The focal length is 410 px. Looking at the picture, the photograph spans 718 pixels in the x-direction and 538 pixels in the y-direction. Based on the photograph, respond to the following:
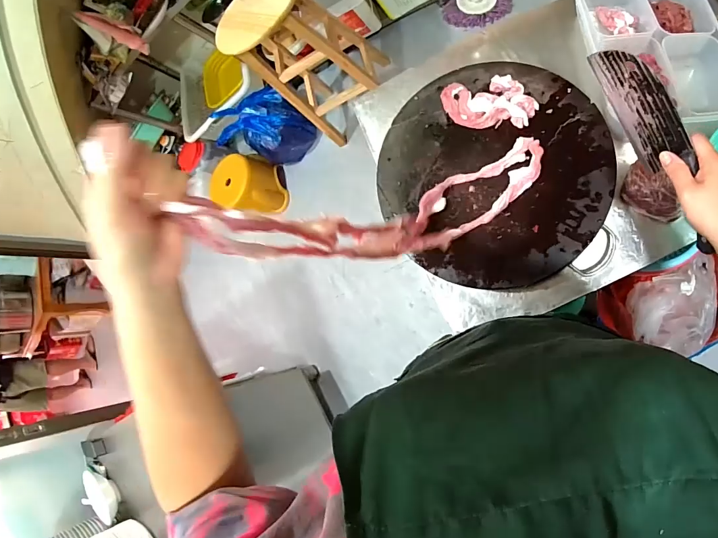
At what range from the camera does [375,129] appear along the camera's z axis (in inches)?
26.75

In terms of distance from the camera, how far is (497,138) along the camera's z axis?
1.732ft

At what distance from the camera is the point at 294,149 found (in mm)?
1570

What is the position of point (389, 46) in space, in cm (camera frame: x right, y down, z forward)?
(7.0, -92.2, 150.1)

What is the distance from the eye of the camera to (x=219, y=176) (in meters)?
1.593

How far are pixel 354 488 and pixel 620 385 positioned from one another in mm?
154

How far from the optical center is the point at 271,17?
902 mm

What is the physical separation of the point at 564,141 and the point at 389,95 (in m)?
0.311

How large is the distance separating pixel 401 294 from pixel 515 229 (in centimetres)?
94.5

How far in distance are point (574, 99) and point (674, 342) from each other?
548mm

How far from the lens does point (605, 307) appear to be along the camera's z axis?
2.449 ft

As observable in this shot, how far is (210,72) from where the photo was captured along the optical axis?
1.777m

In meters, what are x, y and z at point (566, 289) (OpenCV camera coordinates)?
(0.291, 0.027, 0.516)

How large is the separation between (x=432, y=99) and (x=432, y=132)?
0.056 m

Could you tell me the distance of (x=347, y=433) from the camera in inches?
8.82

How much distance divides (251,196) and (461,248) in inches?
46.20

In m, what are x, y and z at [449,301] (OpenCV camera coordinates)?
(0.313, 0.112, 1.380)

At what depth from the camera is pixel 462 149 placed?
559 millimetres
